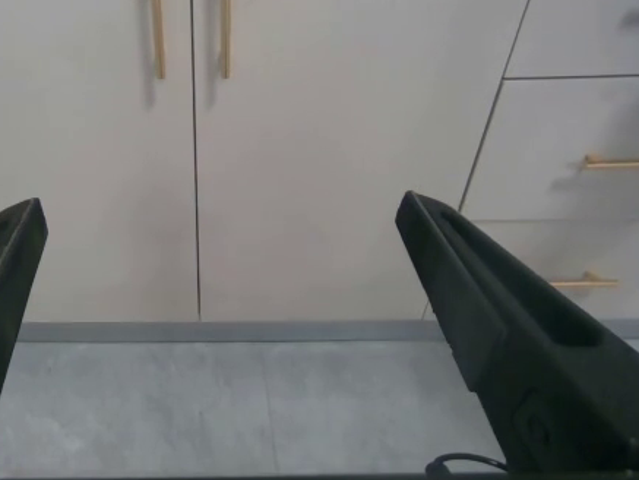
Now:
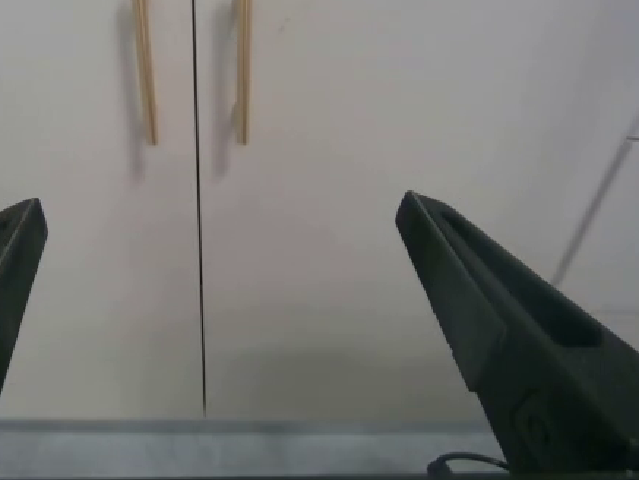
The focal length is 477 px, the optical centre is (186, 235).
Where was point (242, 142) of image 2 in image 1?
[225, 77]
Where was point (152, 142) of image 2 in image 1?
[161, 77]
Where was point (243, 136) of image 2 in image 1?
[226, 73]
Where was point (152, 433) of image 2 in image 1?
[155, 343]
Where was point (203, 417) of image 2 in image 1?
[198, 320]
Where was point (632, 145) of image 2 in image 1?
[503, 84]
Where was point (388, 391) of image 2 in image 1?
[344, 295]
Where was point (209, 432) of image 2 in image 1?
[203, 342]
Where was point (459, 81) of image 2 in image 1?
[377, 34]
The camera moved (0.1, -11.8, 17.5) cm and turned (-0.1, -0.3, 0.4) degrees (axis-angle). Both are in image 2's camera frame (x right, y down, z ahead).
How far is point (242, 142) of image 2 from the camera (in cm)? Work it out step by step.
Match in image 1: (225, 77)
Lens distortion: small
Without the rotation = (225, 77) rotated by (0.1, 0.3, -0.4) degrees = (226, 76)
Disparity in y = 76 - 142 = -66 px
Pixels from centre = 76 - 235 = -159 px
Depth = (focal length * move down - pixels from centre * move ahead) / disparity = (477 * (-11.8) - (-159) * 17.5) / (-66) = (-5628.6 - (-2782.5)) / (-66) = -2846.1 / (-66) = 43.1 cm
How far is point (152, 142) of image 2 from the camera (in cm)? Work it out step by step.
Match in image 1: (161, 77)
Lens distortion: small
Without the rotation = (161, 77) rotated by (0.1, 0.3, -0.4) degrees = (162, 76)
Disparity in y = 76 - 142 = -66 px
Pixels from centre = 76 - 235 = -159 px
Depth = (focal length * move down - pixels from centre * move ahead) / disparity = (477 * (-11.8) - (-159) * 17.5) / (-66) = (-5628.6 - (-2782.5)) / (-66) = -2846.1 / (-66) = 43.1 cm
